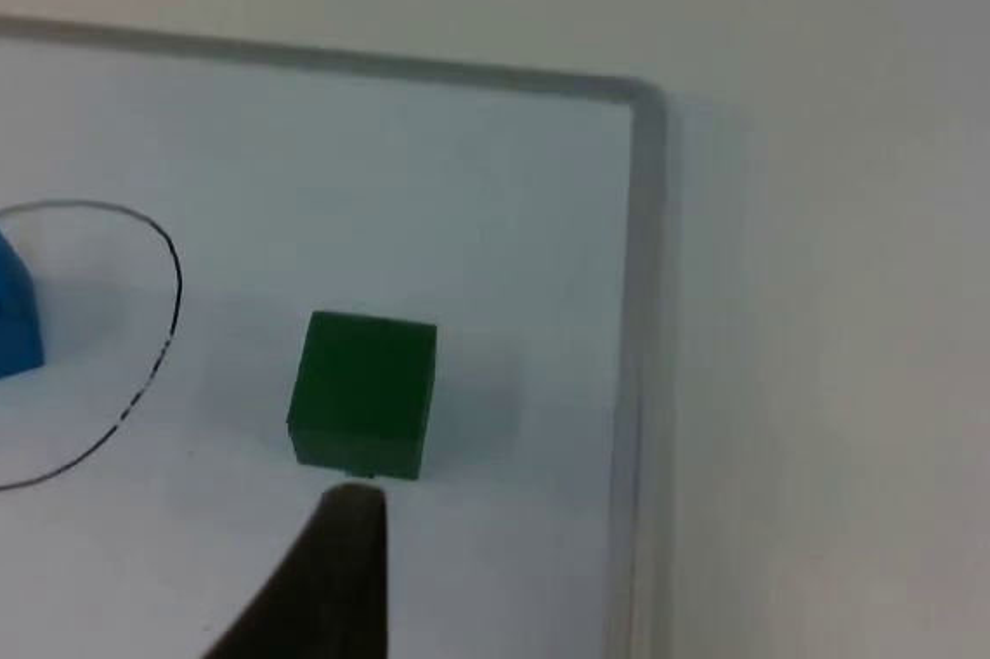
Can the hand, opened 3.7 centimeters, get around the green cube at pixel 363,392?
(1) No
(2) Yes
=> (1) No
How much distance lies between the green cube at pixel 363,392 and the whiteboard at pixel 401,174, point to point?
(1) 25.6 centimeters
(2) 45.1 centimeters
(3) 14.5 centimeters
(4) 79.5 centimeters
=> (3) 14.5 centimeters
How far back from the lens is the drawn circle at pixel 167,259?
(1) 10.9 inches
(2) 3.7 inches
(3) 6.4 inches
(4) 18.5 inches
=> (4) 18.5 inches
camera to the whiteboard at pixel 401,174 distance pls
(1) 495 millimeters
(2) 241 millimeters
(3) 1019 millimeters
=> (1) 495 millimeters
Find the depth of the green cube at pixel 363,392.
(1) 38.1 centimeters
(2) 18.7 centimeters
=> (1) 38.1 centimeters
